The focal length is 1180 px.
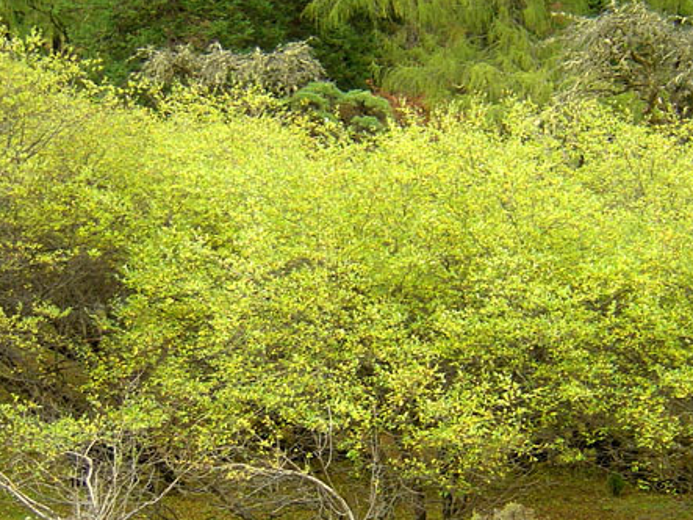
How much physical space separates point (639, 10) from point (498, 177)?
32.5ft

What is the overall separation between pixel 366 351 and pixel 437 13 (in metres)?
16.5

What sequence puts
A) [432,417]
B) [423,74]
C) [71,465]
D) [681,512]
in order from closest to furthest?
[432,417] → [71,465] → [681,512] → [423,74]

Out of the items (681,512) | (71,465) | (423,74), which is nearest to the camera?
(71,465)

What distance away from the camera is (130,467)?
12.0m

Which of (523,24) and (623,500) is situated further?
(523,24)

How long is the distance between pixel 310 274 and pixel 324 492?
2.18 metres

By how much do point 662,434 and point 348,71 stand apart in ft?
71.2

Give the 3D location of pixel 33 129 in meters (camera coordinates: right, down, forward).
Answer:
(-3.72, -1.55, 14.30)

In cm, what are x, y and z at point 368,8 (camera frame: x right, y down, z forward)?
(51, -578, 2741)

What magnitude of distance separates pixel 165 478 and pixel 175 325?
2.21m

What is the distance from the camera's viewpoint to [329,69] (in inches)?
1214

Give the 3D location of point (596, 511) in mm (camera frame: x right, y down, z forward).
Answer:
(3377, 3387, 15778)

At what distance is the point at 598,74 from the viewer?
20850mm

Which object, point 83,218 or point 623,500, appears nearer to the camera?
point 83,218

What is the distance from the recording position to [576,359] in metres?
11.3

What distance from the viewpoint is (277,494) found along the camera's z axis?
495 inches

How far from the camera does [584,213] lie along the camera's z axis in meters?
12.2

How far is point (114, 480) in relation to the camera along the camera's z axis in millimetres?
10441

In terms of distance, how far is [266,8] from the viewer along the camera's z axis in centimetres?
2961

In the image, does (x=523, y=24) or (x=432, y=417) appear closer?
(x=432, y=417)

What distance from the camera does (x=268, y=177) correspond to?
1345 cm

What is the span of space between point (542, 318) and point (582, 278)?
787 mm
